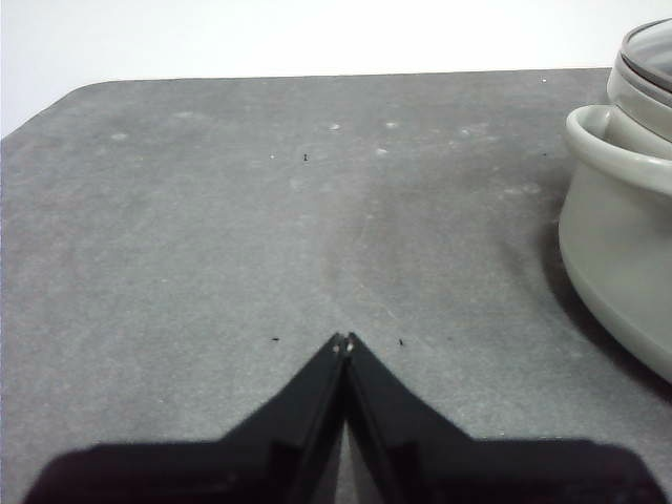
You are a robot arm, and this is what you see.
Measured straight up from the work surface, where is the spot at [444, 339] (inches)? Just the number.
0.0
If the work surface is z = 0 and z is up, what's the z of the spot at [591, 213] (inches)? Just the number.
2.7
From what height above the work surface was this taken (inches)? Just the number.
8.0
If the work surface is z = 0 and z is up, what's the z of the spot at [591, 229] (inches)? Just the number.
2.5
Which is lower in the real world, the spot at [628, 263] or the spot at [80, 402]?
spot at [80, 402]
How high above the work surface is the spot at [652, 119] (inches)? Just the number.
5.0
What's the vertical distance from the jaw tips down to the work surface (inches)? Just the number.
4.1
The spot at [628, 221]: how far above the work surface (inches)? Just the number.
3.2
